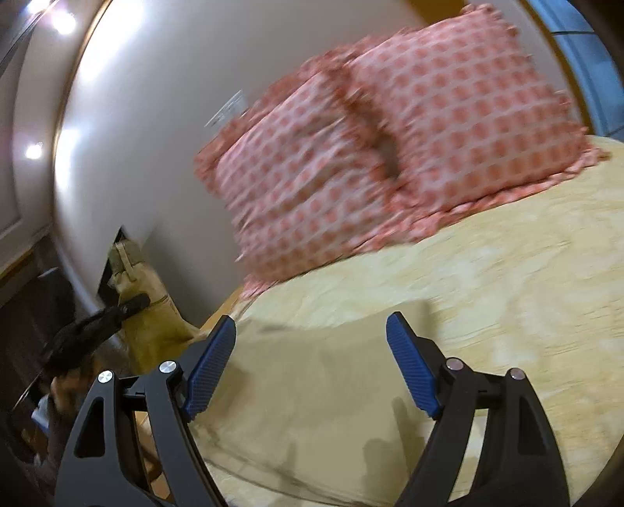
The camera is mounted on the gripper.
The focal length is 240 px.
So how far is the spot at x=229, y=137 from the spot at x=217, y=210 (centimetres)? Answer in a sentence.
=> My estimate is 26.8 cm.
Depth of the spot at x=146, y=309 from the viewer (centimetres)? Tell me briefly.
=> Close to 26.1 cm.
The spot at x=504, y=273 or the spot at x=222, y=390, which one's closer? Tell me briefly.
=> the spot at x=504, y=273
Estimate depth: the spot at x=285, y=55. Use centimetres. Answer in a sentence.
=> That's 47.4 cm.
Depth reading at the spot at x=394, y=151 (centimetres)? Tell me briefly.
=> Maybe 47.4 cm.
Depth of the spot at x=229, y=137 from the viewer (centimetres)? Answer in a sentence.
=> I'd say 58.7 cm.
Work out how far the spot at x=504, y=273 is from the spot at x=222, y=390. Use centimetres. Tell me briefly.
=> Best guess: 42.6 cm.
Are the camera and the spot at x=217, y=210 less than 55 cm apart? Reply YES or NO.
=> NO
